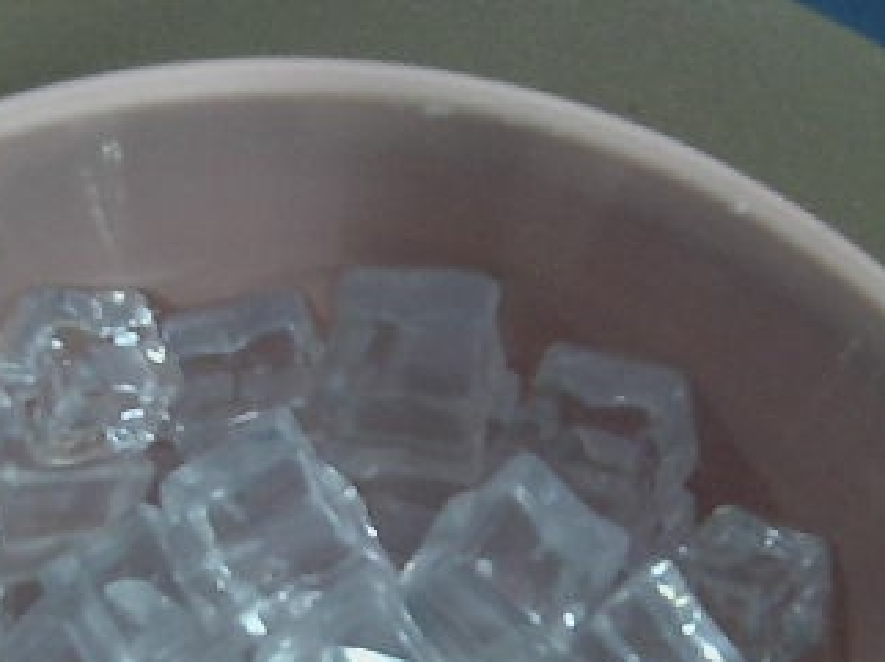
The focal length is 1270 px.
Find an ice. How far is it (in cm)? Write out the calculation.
Position in the image: (515, 561)
Edges: (440, 652), (573, 498)
Apparent size = √((573 - 440)² + (652 - 498)²) = 203 px
Physical size ≈ 2.7 cm
Depth = focal length · physical size / apparent size = 1270 · 2.7 / 203 = 16.9 cm
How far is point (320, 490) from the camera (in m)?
0.173
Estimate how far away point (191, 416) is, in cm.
17.9
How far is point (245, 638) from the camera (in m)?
0.174
